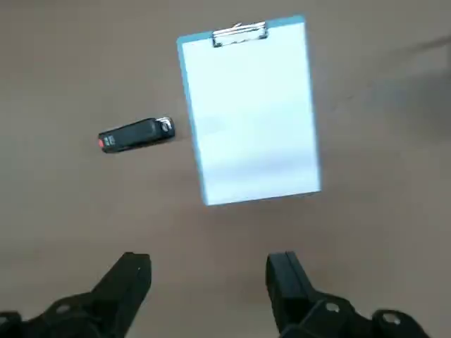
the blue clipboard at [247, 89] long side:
308 mm
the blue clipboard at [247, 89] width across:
218 mm
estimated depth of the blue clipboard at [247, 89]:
481 mm
